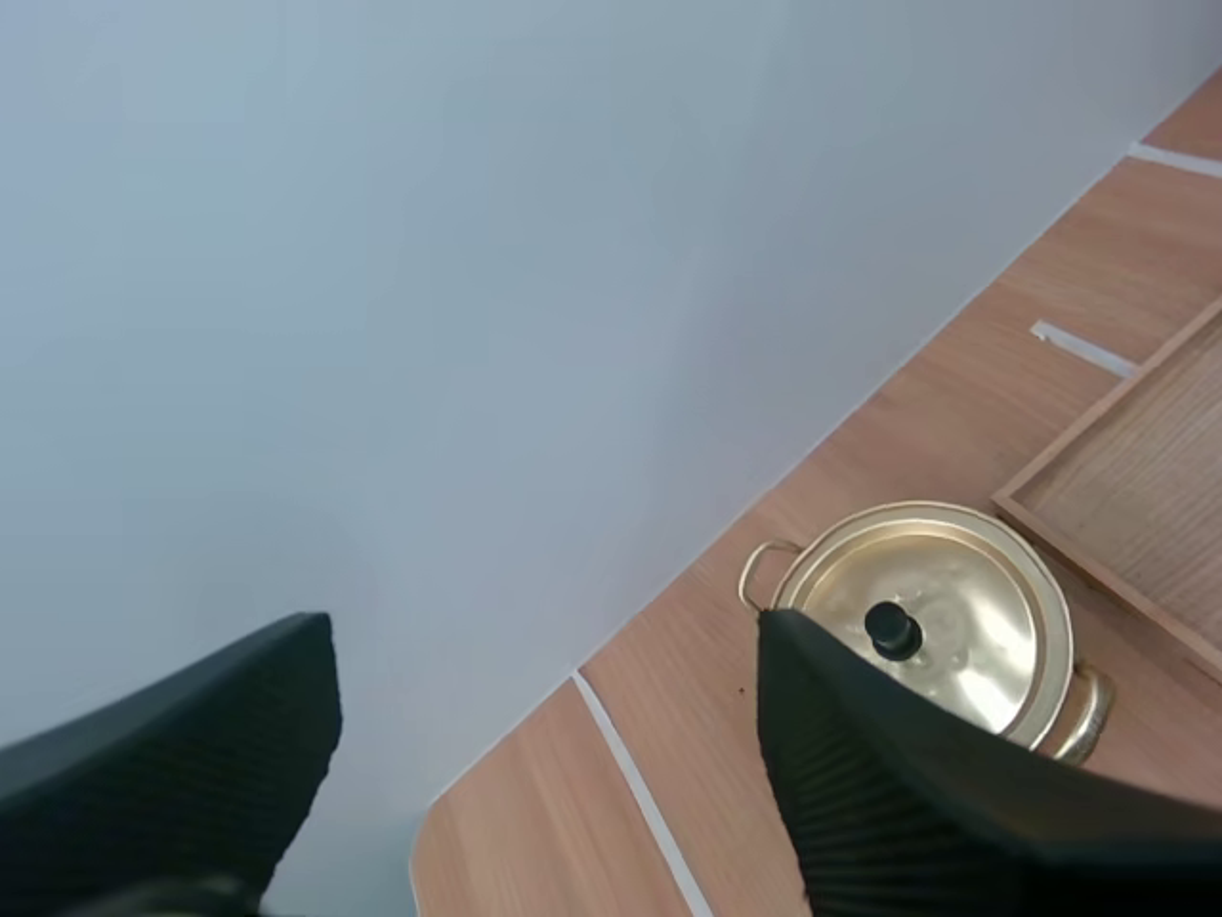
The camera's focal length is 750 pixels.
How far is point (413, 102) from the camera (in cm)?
34.1
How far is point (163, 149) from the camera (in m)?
0.310
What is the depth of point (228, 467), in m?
0.396
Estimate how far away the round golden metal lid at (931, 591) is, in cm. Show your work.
Actual size ≈ 15.3 cm
Endpoints: (830, 530), (1069, 674)
Apparent size = √((1069 − 830)² + (674 − 530)²) = 279 px
Depth = focal length × actual size / apparent size = 750 × 15.3 / 279 = 41.1 cm
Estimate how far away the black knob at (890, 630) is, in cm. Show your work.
Actual size ≈ 3.4 cm
Endpoints: (869, 610), (914, 654)
Apparent size = √((914 − 869)² + (654 − 610)²) = 63 px
Depth = focal length × actual size / apparent size = 750 × 3.4 / 63 = 40.5 cm
